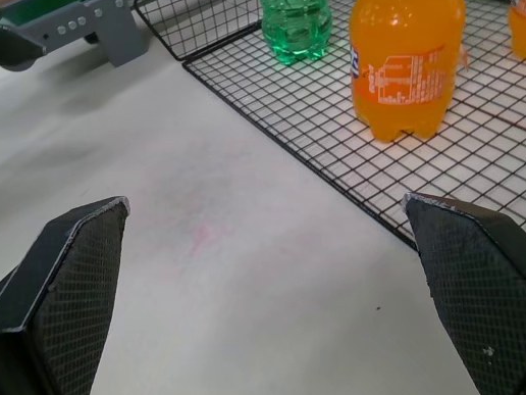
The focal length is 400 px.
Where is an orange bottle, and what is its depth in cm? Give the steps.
Pixel: (407, 23)
Edges: (351, 40), (459, 41)
Apparent span = √((459 - 351)² + (41 - 40)²) = 108 px
True span ≈ 5.7 cm
Distance = focal length · true span / apparent span = 400 · 5.7 / 108 = 21.1 cm
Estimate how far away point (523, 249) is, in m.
0.07
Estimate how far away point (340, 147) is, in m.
0.27
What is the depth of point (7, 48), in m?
0.28
